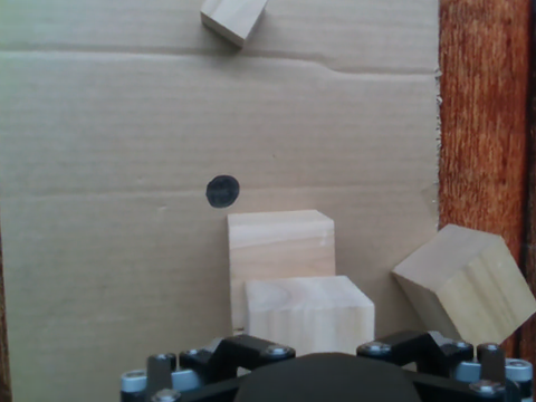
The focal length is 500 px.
left or right: which way does the small block at x=310, y=313 go to reach the tiny wooden cube at x=459, y=277? -> Right
Is the tiny wooden cube at x=459, y=277 small enough across to fit between gripper fingers set to 20 cm? -> Yes
